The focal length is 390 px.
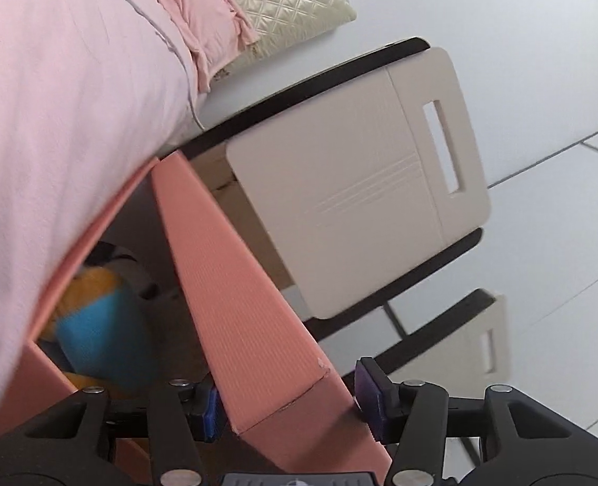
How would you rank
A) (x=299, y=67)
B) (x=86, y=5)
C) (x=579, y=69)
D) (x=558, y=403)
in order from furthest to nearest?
(x=579, y=69) → (x=299, y=67) → (x=558, y=403) → (x=86, y=5)

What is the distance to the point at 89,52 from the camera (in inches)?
5.74

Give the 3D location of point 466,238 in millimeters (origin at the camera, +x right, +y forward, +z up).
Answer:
(274, 606, 10)

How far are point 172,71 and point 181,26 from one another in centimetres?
36.5

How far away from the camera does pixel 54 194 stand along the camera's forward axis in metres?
0.120

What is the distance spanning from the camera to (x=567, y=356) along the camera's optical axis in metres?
0.823

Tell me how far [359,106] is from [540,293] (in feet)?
2.999

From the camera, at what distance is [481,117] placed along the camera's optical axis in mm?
1435

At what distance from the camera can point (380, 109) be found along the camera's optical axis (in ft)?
1.613

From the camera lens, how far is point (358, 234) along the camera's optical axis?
0.548 metres

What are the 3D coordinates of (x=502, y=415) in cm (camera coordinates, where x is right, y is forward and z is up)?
(4.8, 7.7, -3.9)

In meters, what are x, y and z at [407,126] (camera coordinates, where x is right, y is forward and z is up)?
(0.147, 0.511, 0.161)

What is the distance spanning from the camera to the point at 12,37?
0.083 meters

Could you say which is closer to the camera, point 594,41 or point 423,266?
point 423,266

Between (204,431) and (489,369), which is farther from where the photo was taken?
(489,369)

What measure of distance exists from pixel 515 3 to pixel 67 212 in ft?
5.827

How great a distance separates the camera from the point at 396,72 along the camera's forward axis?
0.480 m

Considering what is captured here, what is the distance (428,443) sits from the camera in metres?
0.070

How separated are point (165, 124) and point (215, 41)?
1.677ft

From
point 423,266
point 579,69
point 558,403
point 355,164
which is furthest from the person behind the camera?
point 579,69

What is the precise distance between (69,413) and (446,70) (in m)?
0.575

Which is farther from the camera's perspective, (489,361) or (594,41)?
(594,41)

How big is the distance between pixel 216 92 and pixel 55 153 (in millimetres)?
1196
